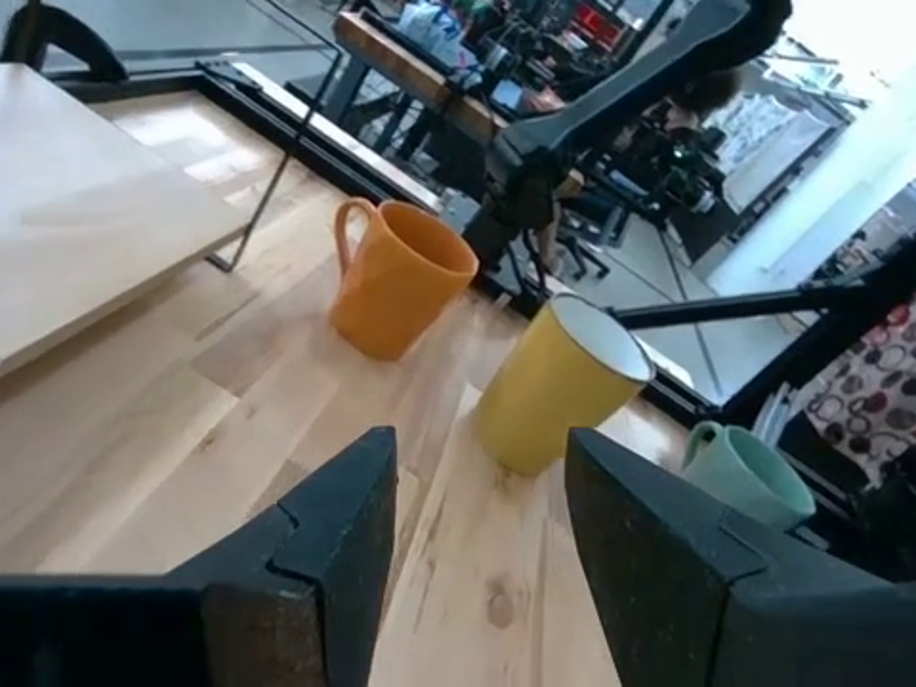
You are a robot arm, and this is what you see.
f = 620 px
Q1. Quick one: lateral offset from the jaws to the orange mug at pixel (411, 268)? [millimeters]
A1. left by 27 mm

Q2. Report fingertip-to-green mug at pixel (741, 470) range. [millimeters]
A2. about 437 mm

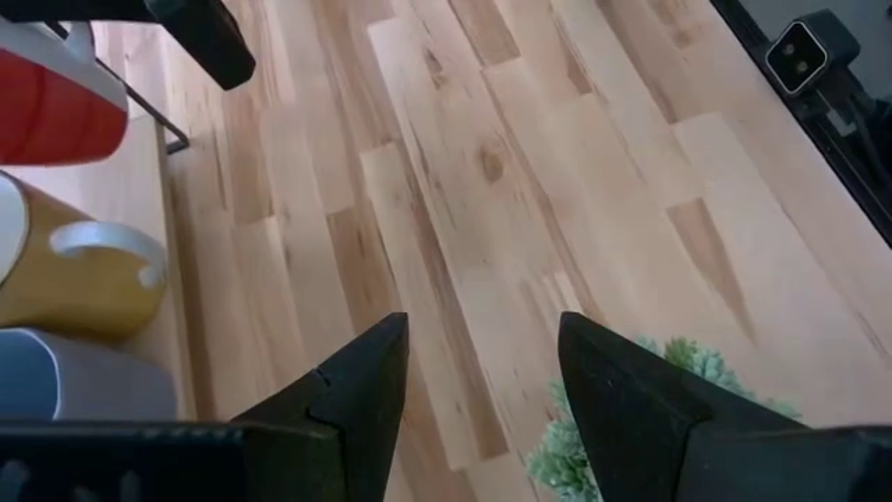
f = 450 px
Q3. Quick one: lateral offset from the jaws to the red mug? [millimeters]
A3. left by 226 mm

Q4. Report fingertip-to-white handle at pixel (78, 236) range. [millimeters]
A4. about 258 mm

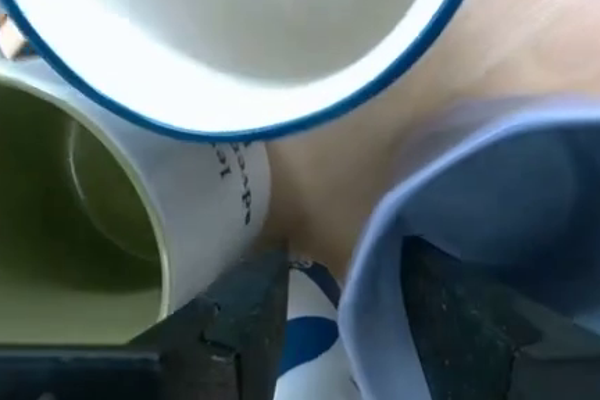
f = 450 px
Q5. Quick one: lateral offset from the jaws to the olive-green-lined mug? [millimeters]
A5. left by 111 mm

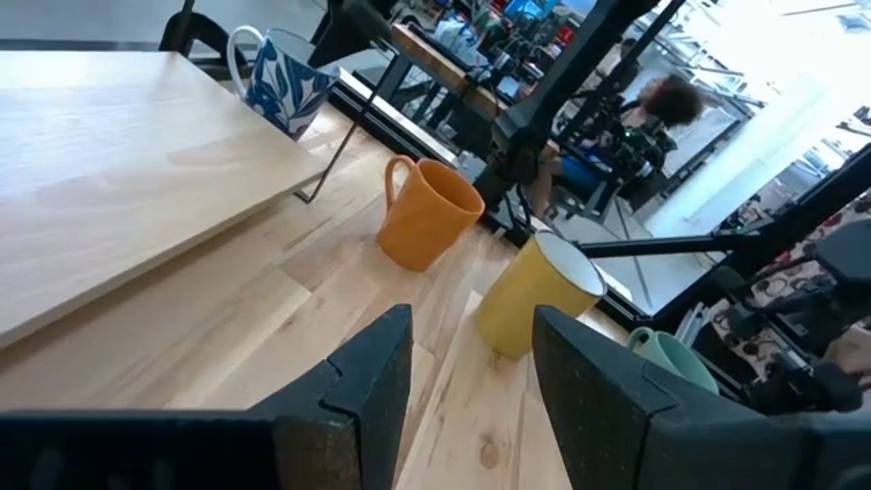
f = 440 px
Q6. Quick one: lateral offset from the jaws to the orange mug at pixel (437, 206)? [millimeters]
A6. left by 12 mm

